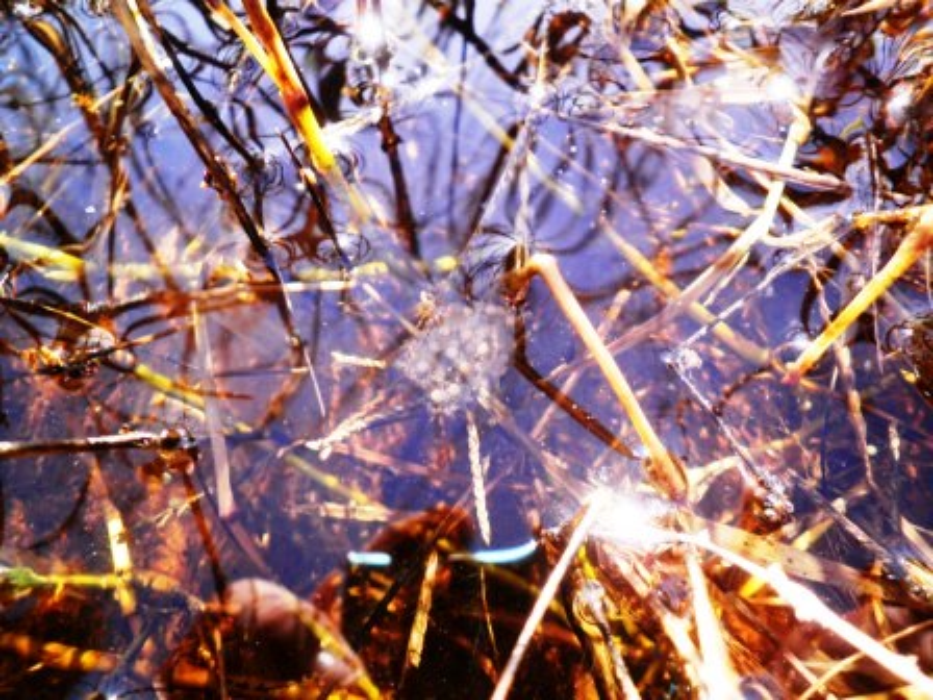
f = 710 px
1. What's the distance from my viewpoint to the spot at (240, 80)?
approx. 330 millimetres
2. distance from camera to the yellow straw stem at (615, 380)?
approx. 223 millimetres
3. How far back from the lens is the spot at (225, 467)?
approx. 242 millimetres
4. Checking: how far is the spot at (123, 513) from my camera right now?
approx. 236 millimetres
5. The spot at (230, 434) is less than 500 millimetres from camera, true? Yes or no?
yes
